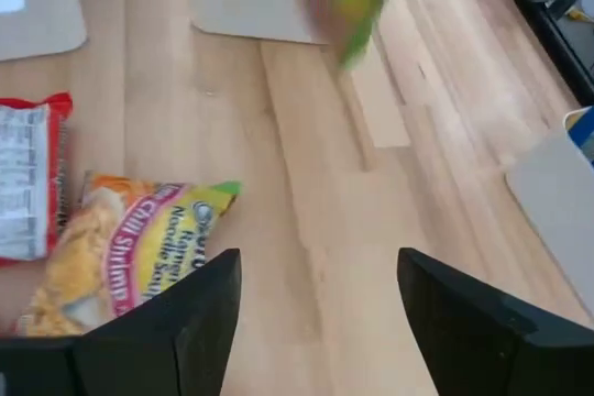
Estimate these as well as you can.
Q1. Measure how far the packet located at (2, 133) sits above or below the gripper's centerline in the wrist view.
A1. up: 11mm

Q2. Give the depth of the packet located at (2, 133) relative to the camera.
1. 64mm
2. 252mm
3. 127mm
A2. 2

